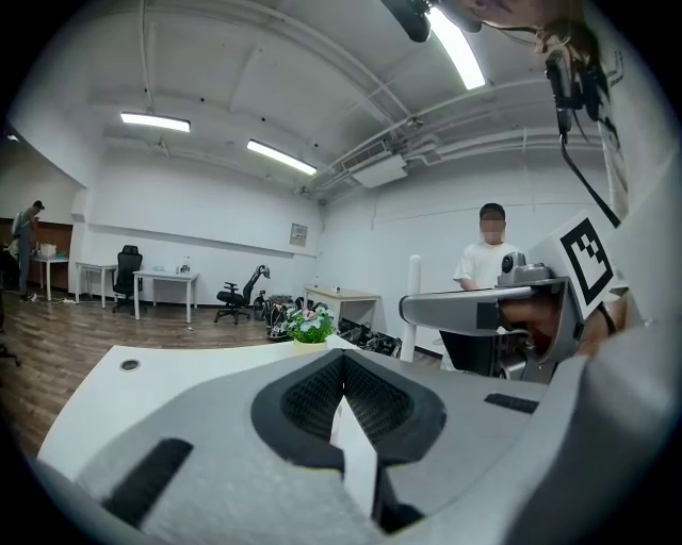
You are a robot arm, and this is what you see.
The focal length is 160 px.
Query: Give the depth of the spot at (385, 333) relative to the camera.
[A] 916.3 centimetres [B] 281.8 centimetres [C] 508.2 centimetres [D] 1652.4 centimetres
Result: [B]
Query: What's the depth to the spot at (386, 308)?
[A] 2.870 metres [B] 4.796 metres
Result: [A]
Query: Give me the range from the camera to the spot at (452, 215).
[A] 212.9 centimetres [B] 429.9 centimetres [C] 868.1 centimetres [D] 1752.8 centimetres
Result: [A]
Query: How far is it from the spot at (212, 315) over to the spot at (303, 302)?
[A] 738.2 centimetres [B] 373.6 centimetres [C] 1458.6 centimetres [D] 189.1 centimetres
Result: [D]
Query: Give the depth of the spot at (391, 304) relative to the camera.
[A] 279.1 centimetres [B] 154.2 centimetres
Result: [A]
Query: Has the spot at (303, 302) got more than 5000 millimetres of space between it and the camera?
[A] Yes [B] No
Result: [B]
